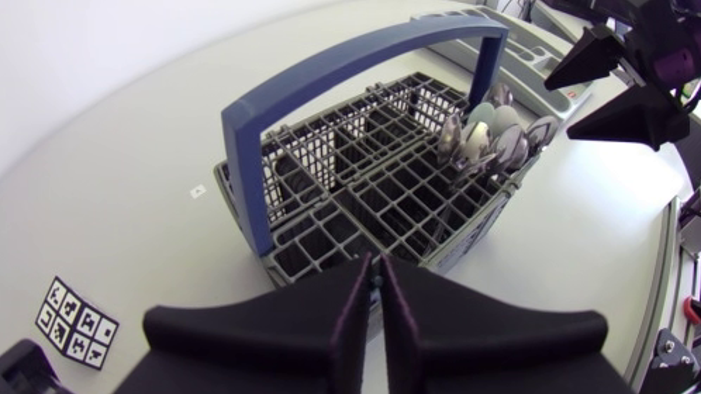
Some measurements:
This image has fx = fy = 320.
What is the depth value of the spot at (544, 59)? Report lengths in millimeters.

524

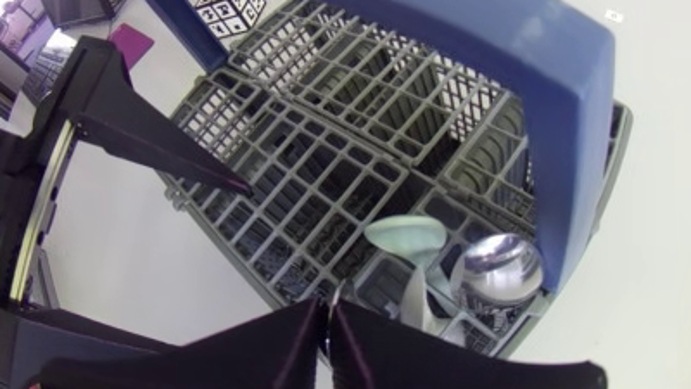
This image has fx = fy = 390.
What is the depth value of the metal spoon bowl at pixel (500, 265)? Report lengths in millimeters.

109

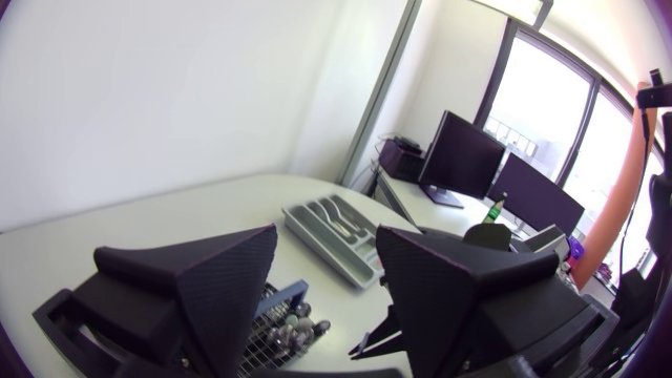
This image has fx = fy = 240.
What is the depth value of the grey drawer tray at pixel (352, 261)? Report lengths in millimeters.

684

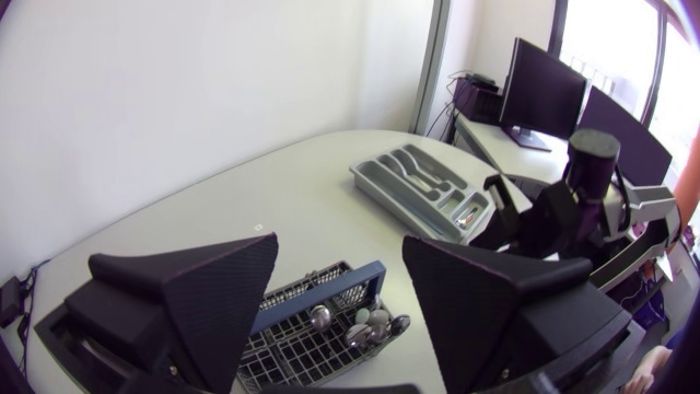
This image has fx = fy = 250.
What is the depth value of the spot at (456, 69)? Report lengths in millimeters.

1587

